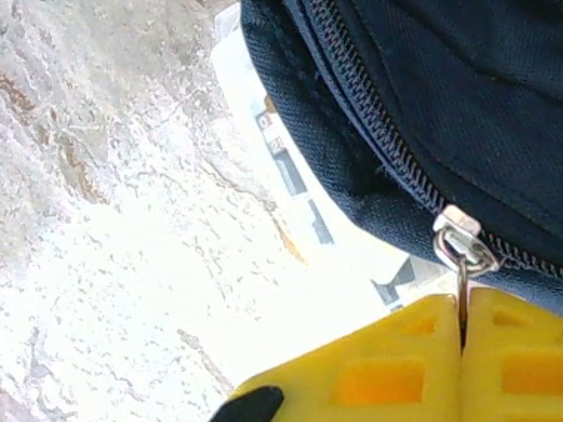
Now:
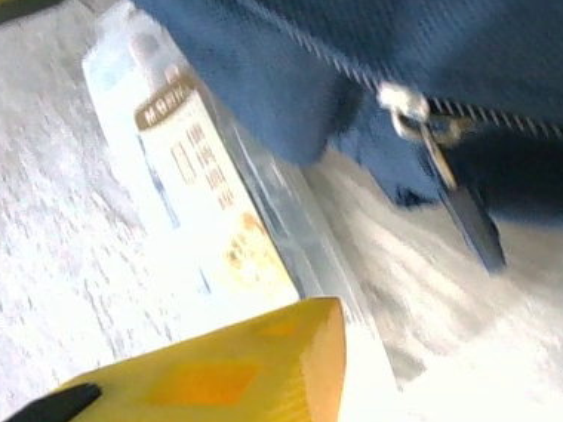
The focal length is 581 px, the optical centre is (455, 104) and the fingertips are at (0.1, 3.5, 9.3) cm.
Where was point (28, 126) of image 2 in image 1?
[138, 102]
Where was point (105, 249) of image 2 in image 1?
[215, 209]
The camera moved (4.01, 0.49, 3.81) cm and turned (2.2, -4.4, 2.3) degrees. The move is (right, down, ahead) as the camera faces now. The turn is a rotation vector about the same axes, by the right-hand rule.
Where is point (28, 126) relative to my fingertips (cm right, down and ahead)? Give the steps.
Same point in image 1: (138, 102)
Lens distortion: small
Corrected for the turn = (138, 102) rotated by (-2.2, 4.4, -2.3) degrees = (194, 135)
Shift in x = 194 - 28 = 166 px
Pixels from centre = 194 - 455 = -261 px
Depth = (focal length · move right - pixels from centre · move ahead) / shift = (581 · 4.01 - (-261) · 3.81) / 166 = (2329.81 - (-994.41)) / 166 = 3324.22 / 166 = 20.0 cm
Right of the camera ≈ -14.9 cm
Down from the camera ≈ 0.8 cm
Offset = (right, down, depth) - fingertips = (-14.9, 0.8, 20.0) - (0.1, 3.5, 9.3) = (-15.0, -2.7, 10.7) cm
Between the fingers? no
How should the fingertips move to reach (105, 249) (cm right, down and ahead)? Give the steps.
Same point in image 1: (215, 209)
Lens distortion: small
Corrected for the turn = (215, 209) rotated by (-2.2, 4.4, -2.3) degrees = (269, 237)
Shift in x = 269 - 105 = 164 px
Pixels from centre = 269 - 455 = -186 px
Depth = (focal length · move right - pixels from centre · move ahead) / shift = (581 · 4.01 - (-186) · 3.81) / 164 = (2329.81 - (-708.66)) / 164 = 3038.47 / 164 = 18.5 cm
Right of the camera ≈ -11.3 cm
Down from the camera ≈ 4.7 cm
Offset = (right, down, depth) - fingertips = (-11.3, 4.7, 18.5) - (0.1, 3.5, 9.3) = (-11.4, 1.2, 9.2) cm
Between the fingers? no
